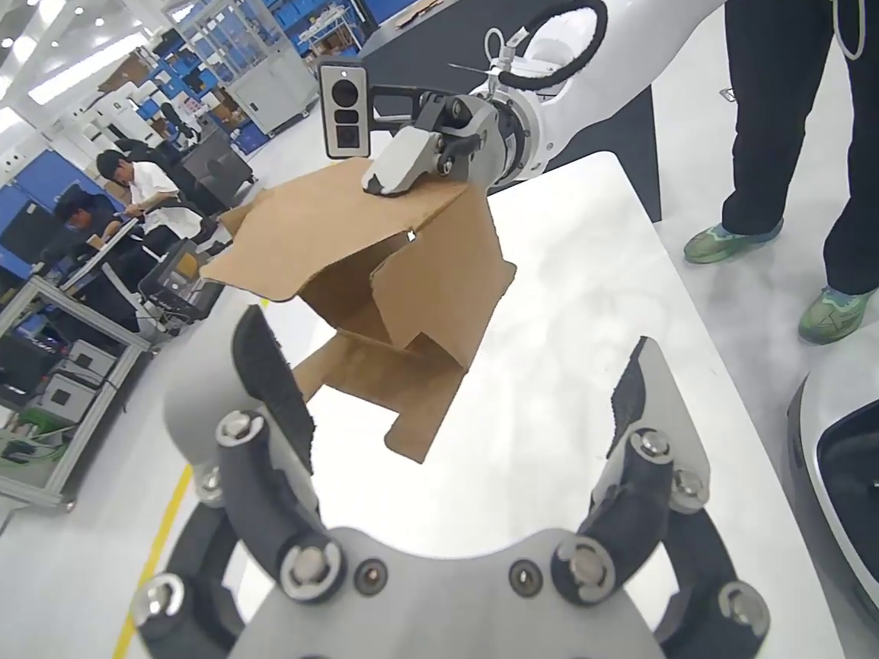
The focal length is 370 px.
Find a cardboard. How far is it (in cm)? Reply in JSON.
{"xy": [408, 276], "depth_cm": 15.2}
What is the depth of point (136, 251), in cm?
254.9
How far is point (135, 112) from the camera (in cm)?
327.3
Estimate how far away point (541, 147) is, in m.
0.306
